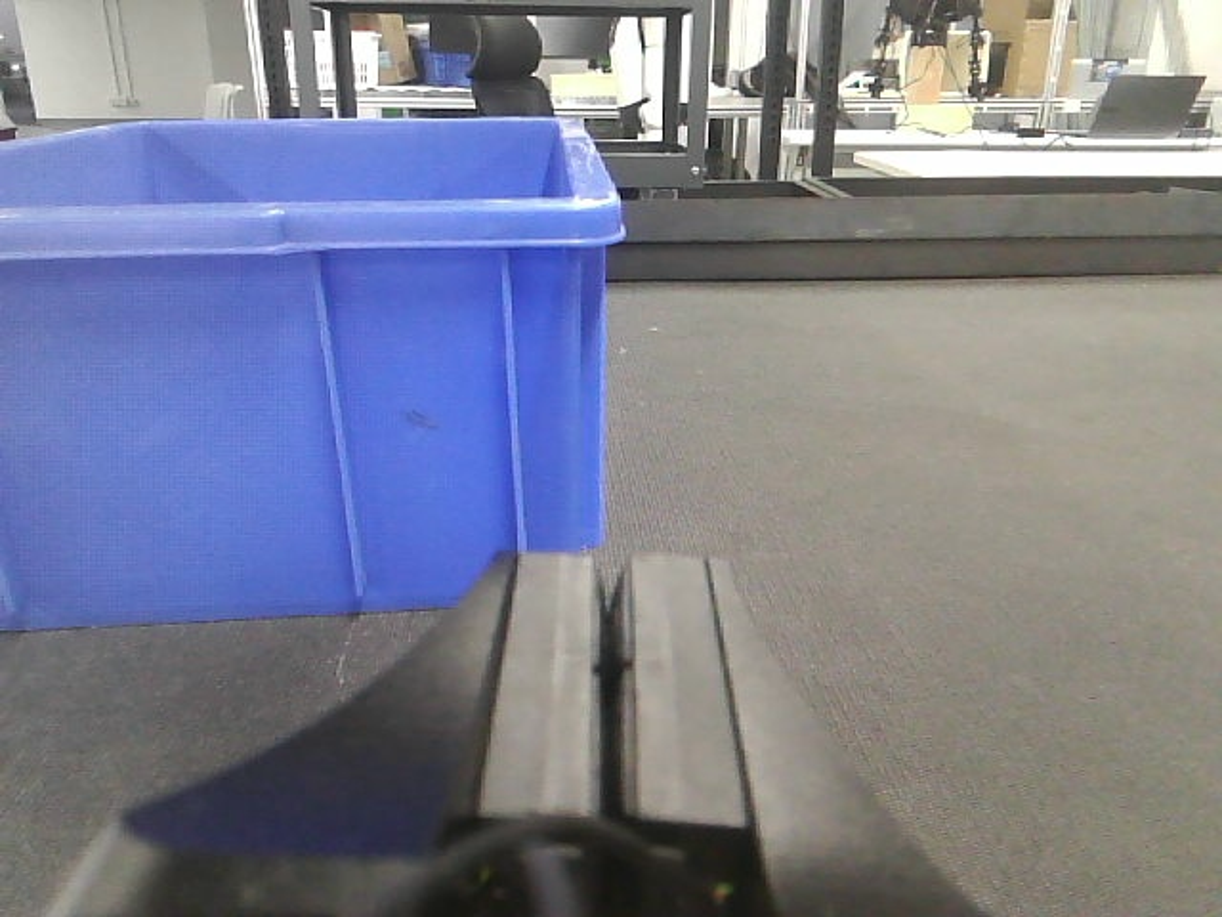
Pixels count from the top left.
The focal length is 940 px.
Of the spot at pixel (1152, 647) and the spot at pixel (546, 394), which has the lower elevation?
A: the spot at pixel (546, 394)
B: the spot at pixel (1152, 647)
B: the spot at pixel (1152, 647)
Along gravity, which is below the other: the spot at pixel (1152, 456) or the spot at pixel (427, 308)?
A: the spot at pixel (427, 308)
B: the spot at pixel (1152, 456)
B: the spot at pixel (1152, 456)
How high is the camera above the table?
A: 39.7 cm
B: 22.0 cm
B: 22.0 cm
